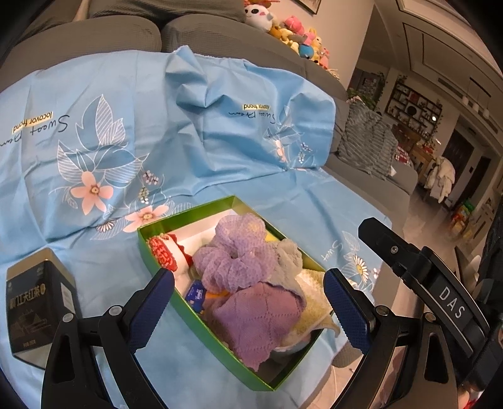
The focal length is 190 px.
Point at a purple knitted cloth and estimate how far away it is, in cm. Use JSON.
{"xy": [238, 259], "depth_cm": 23.7}
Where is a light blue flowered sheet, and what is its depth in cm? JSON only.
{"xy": [110, 144], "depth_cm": 26.0}
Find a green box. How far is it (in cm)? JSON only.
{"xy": [166, 225], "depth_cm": 28.4}
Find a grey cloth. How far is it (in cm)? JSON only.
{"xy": [367, 145], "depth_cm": 99.3}
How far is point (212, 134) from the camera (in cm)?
44.0
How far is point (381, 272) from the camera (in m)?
0.397
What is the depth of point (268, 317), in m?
0.173
